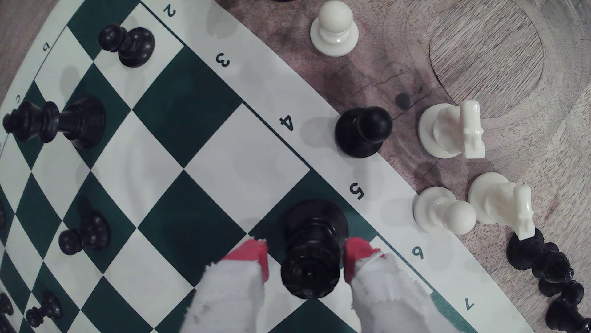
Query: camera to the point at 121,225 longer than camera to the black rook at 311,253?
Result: Yes
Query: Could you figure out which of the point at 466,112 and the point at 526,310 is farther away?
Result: The point at 526,310
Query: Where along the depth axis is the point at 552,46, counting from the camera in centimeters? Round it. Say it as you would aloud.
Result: Fourteen centimetres
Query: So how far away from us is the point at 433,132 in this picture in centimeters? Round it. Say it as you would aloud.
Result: Fourteen centimetres
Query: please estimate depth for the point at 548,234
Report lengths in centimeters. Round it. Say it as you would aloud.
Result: Fifteen centimetres
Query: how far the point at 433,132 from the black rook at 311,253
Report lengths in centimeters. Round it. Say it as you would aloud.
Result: Seven centimetres
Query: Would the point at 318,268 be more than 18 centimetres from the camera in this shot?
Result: No
